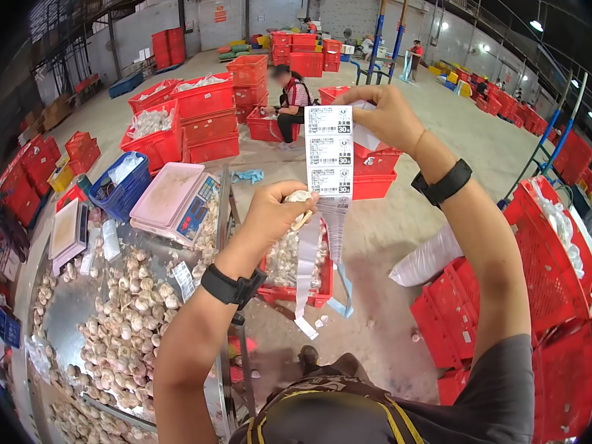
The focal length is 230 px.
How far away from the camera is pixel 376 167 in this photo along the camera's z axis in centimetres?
180.9

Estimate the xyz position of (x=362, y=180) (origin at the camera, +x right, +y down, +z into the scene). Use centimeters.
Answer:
(56.4, -35.4, 186.1)

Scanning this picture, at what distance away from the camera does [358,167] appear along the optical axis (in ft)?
5.82

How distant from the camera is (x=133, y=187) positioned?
88.3cm

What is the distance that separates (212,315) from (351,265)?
157.1 centimetres

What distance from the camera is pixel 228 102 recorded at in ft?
6.57

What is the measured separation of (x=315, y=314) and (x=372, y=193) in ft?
3.92

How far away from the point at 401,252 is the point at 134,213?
76.13 inches

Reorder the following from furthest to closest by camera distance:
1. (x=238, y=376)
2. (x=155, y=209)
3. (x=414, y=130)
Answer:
(x=238, y=376), (x=155, y=209), (x=414, y=130)

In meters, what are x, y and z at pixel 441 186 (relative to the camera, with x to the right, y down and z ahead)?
(0.175, -0.043, 0.231)

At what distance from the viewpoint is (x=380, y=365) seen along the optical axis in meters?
1.17

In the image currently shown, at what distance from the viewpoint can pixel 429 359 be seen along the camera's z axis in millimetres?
1161

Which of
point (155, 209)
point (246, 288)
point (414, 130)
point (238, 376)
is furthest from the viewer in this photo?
point (238, 376)

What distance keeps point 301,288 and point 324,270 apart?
1.649 feet

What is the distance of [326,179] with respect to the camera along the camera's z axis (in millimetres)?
306

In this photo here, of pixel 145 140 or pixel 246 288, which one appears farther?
pixel 145 140

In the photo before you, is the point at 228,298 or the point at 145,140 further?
the point at 145,140

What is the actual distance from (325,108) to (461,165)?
0.19 m

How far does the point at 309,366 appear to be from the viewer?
46.82 inches

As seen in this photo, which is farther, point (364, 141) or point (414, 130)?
point (364, 141)

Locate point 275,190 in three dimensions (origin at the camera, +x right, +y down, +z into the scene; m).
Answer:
(-0.027, -0.042, 0.298)

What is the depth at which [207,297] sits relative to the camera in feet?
0.80

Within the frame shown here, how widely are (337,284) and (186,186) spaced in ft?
3.96
